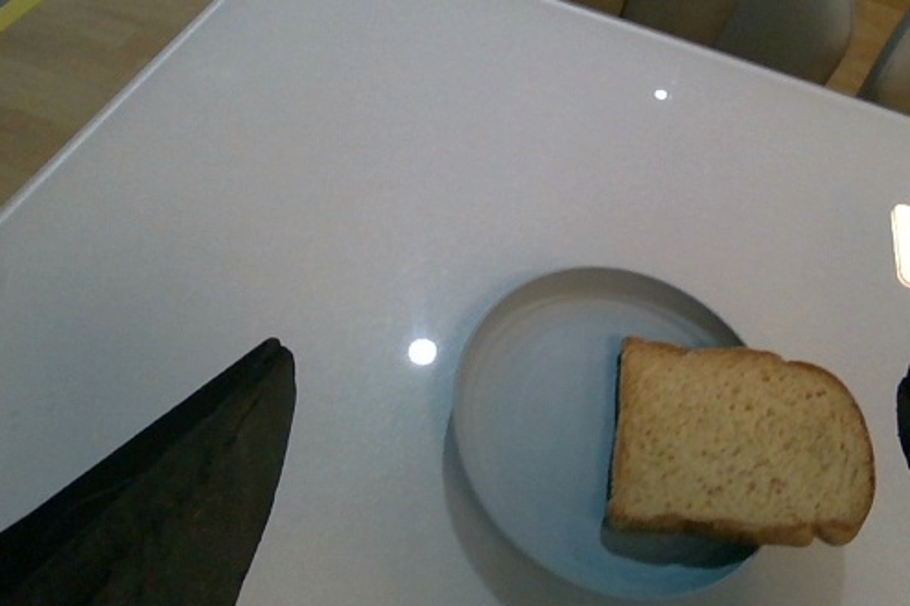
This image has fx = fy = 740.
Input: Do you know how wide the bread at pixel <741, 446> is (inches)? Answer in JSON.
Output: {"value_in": 5.3}
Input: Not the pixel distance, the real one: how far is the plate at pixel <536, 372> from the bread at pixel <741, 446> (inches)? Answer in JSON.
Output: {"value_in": 4.8}
